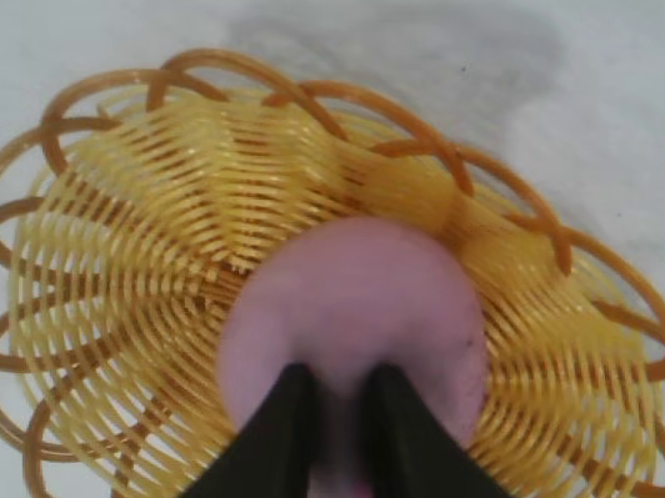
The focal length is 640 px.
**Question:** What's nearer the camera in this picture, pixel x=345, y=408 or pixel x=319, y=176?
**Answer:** pixel x=345, y=408

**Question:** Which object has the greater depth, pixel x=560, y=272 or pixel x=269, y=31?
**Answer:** pixel x=269, y=31

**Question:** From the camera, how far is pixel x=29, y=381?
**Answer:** 17 cm

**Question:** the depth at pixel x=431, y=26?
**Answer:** 15 cm

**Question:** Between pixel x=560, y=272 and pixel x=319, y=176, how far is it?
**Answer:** 6 cm

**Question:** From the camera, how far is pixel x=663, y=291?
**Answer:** 16 cm

